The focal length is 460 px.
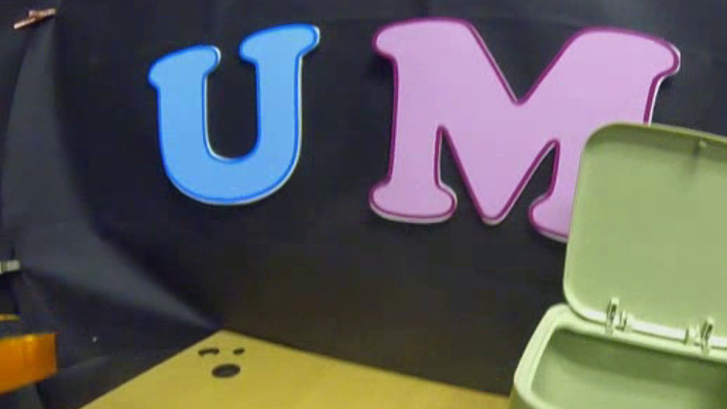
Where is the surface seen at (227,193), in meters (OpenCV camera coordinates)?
(-0.210, -0.029, 0.689)

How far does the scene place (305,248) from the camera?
0.702 m

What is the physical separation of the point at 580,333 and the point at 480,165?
0.850 feet

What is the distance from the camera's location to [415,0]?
20.39 inches

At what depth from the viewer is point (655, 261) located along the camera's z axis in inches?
12.59

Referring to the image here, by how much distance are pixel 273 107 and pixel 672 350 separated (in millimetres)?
587

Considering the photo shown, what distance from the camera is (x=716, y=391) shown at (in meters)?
0.285

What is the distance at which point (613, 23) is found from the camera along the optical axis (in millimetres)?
422

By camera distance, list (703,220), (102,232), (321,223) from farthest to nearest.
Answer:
1. (102,232)
2. (321,223)
3. (703,220)

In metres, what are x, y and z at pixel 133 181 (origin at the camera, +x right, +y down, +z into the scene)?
(-0.438, -0.083, 0.788)

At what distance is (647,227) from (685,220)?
0.113 feet

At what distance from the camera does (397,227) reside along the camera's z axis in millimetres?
609

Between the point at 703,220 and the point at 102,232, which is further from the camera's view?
the point at 102,232

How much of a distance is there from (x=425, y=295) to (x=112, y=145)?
0.670 m

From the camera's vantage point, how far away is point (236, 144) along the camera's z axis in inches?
26.15

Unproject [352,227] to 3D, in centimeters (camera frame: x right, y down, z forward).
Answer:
(-1.6, 3.7, 64.5)

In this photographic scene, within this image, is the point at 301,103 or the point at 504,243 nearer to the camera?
the point at 504,243

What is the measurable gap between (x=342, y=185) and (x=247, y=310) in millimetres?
390

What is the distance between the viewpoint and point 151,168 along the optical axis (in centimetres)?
75.0

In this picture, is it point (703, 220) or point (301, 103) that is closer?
point (703, 220)

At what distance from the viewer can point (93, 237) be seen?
2.741 ft

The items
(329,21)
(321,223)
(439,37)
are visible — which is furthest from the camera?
(321,223)

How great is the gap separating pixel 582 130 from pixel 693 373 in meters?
0.316
